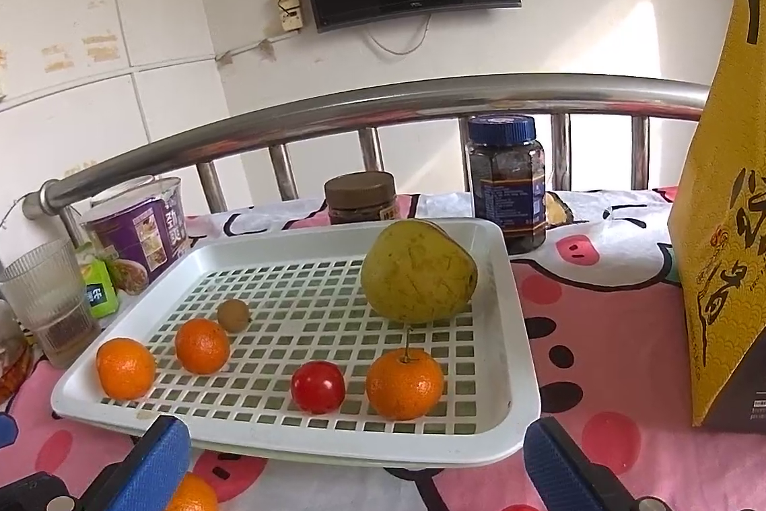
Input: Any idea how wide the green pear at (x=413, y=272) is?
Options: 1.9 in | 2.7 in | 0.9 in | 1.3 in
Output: 2.7 in
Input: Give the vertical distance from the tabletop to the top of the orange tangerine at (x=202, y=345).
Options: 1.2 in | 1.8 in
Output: 1.8 in
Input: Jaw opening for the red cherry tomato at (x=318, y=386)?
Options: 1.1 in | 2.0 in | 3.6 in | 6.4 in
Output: 1.1 in
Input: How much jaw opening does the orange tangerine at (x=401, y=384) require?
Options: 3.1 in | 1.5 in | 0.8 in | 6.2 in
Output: 1.5 in
